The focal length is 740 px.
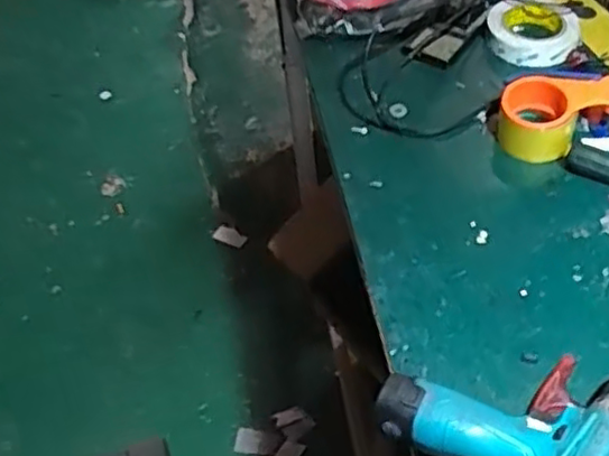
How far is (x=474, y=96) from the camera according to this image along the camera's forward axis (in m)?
0.922

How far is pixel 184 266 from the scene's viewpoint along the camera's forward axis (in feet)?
5.664

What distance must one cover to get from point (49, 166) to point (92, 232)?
23.5 cm

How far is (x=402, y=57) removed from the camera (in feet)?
3.230

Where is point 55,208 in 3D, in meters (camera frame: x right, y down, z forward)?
(-0.582, -0.040, 1.842)

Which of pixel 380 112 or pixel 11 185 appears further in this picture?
pixel 11 185

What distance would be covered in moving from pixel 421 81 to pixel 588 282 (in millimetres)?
363

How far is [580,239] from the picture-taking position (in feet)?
2.467

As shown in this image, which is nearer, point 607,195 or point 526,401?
point 526,401

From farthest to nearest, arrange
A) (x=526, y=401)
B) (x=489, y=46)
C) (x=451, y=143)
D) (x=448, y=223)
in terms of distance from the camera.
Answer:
(x=489, y=46) > (x=451, y=143) > (x=448, y=223) > (x=526, y=401)

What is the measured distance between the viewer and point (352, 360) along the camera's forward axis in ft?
4.859

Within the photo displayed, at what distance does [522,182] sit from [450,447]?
0.374 m

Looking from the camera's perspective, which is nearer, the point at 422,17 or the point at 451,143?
the point at 451,143

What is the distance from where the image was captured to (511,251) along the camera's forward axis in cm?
75.2

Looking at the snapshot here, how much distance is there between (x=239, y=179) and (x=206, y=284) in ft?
1.024

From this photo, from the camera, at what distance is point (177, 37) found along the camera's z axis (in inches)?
88.55

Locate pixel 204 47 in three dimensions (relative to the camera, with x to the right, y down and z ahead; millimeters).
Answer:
(-284, -524, 2277)

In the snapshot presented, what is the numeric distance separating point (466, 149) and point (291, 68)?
506mm

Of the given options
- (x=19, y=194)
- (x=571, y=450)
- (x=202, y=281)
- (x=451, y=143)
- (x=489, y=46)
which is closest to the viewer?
(x=571, y=450)

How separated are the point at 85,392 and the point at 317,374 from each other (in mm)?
477

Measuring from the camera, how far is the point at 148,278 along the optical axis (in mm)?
1701

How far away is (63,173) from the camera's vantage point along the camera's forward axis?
6.290 ft

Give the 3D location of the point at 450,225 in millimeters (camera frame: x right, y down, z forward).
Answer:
(156, -2, 777)
